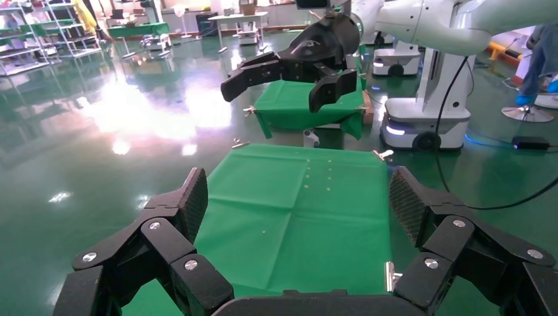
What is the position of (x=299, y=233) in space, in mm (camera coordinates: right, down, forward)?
(51, 191, 761)

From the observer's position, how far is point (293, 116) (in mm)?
1563

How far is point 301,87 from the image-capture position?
1821mm

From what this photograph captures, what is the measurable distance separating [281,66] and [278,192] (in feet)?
1.990

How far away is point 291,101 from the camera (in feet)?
5.355

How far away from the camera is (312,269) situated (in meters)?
0.667

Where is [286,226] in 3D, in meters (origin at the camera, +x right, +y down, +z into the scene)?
(0.019, 0.178, 0.782)

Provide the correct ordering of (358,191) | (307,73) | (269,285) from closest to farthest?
(307,73) → (269,285) → (358,191)

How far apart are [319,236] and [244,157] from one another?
463 mm

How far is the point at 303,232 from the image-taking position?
2.508 feet

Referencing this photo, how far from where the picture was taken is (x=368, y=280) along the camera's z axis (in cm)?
63.9

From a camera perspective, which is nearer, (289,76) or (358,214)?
(289,76)

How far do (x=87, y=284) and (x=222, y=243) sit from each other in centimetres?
67.7

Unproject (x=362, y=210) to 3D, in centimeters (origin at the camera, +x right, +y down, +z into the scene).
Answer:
(24.3, 14.3, 83.7)

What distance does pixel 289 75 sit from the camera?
346mm

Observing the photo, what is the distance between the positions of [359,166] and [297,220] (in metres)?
0.369

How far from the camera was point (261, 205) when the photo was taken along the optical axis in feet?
2.808

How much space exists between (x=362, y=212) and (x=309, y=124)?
2.743 ft

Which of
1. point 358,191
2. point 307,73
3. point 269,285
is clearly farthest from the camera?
point 358,191

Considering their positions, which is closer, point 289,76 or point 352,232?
point 289,76

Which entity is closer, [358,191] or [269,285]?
[269,285]

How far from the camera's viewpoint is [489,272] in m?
0.098

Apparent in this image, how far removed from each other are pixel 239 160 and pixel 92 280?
3.233 feet
